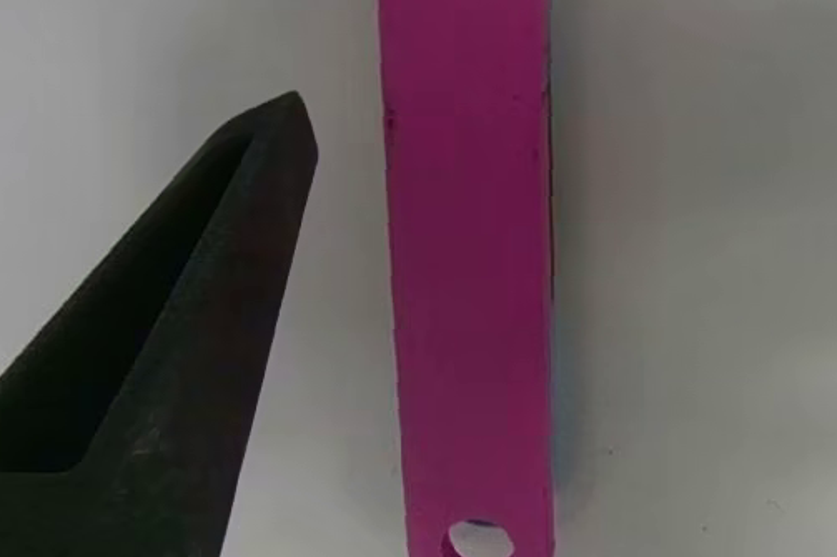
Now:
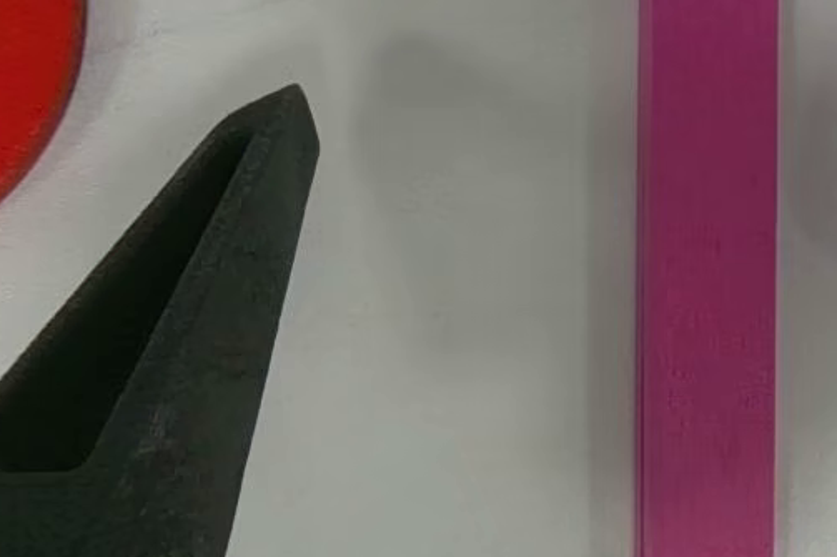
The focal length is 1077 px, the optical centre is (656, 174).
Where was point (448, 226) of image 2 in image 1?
out of view
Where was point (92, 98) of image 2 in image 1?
out of view
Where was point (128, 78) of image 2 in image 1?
out of view
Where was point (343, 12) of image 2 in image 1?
out of view
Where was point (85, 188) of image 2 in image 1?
out of view
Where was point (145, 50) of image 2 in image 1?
out of view
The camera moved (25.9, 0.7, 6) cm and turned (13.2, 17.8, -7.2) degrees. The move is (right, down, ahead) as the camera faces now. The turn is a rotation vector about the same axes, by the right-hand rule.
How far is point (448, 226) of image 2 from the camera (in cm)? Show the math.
In image 1: out of view, so can't triangulate
Estimated depth ≈ 14.2 cm
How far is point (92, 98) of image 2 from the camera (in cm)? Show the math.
In image 1: out of view, so can't triangulate
Estimated depth ≈ 13.1 cm
